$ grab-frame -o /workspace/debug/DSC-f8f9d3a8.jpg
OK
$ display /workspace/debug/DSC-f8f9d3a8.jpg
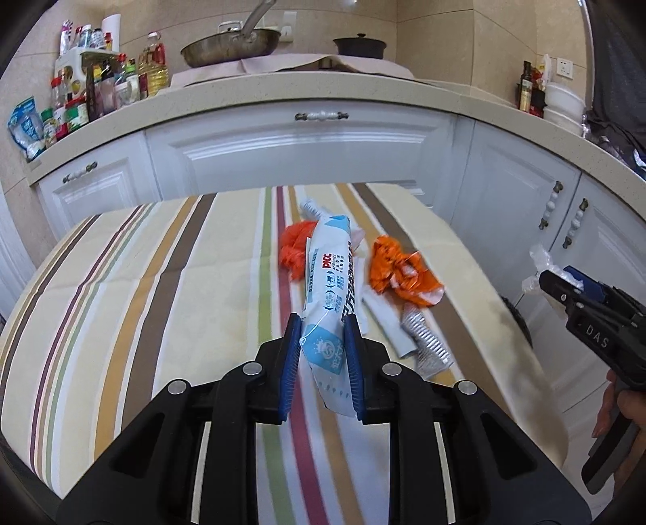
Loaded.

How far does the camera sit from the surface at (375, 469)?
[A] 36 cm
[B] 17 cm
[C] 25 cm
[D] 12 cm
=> D
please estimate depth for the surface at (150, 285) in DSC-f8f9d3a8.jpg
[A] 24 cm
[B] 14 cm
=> A
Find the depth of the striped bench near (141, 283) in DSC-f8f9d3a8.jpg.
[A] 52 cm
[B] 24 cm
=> B
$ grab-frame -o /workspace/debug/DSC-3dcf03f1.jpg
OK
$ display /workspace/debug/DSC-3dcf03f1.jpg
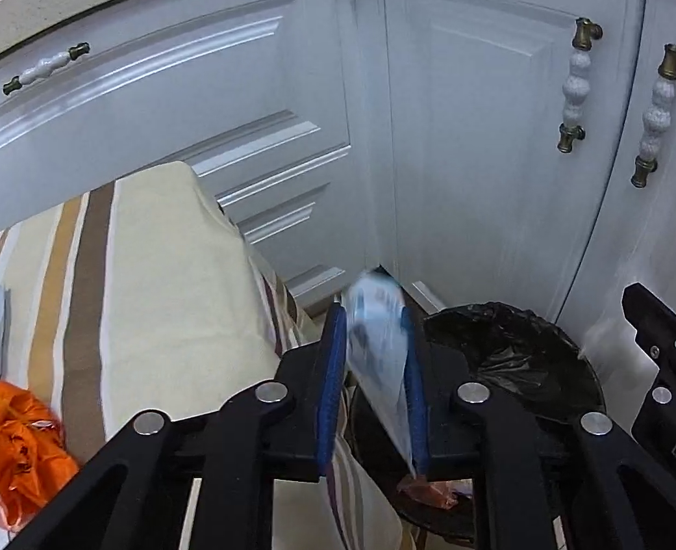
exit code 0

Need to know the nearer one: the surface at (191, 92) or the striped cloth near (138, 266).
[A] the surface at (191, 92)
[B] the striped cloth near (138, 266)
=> B
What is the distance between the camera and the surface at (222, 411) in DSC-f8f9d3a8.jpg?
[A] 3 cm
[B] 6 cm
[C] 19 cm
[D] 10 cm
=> B
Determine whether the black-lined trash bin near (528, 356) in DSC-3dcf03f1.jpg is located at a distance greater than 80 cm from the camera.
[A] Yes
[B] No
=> B
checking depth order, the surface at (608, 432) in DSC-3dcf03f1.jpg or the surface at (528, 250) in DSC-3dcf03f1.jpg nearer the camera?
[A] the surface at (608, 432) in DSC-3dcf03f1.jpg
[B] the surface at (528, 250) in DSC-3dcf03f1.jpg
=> A
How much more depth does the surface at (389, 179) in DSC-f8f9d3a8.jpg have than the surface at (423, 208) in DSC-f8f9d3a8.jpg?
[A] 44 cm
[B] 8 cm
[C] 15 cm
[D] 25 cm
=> D
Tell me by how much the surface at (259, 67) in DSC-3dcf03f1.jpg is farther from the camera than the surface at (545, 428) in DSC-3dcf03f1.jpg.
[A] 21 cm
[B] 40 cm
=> B
